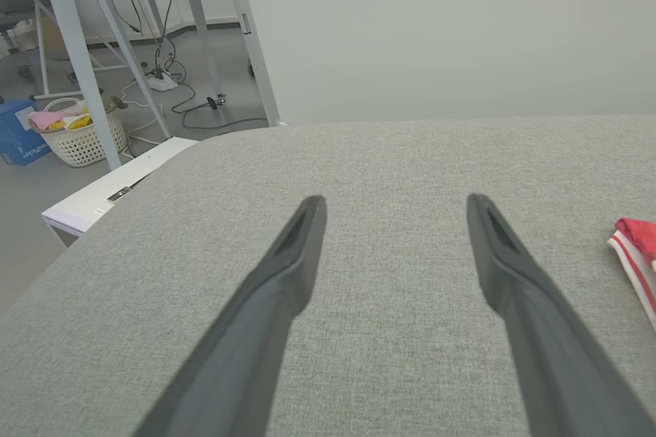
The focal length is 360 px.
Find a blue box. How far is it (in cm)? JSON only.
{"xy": [4, 122], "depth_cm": 120.9}
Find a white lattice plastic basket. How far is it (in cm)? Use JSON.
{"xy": [76, 144], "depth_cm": 116.8}
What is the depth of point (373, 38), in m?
0.615
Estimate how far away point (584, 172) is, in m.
0.307
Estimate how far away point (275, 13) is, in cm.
61.9
